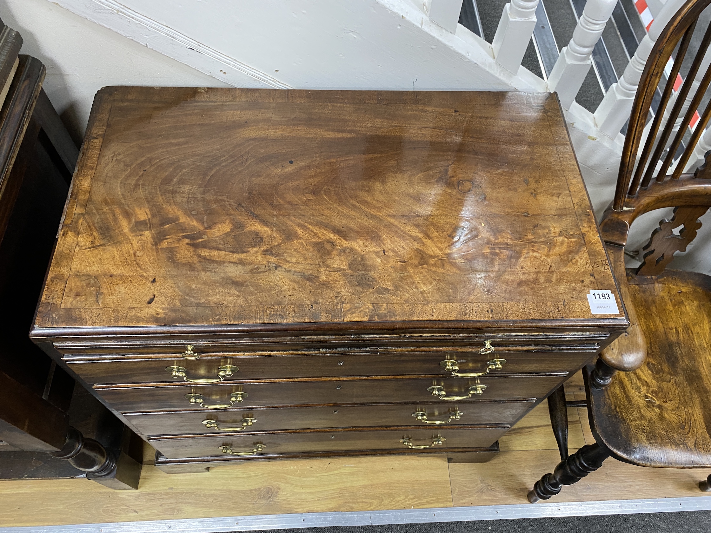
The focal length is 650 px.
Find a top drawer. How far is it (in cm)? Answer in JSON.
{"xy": [328, 364], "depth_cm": 101.5}
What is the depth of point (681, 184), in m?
1.187
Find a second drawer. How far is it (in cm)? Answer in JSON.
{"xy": [326, 391], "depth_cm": 111.2}
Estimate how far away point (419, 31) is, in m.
1.117
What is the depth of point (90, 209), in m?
0.983
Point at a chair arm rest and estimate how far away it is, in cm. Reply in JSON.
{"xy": [634, 335], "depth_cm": 101.4}
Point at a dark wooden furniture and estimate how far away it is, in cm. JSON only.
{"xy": [326, 271], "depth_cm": 95.2}
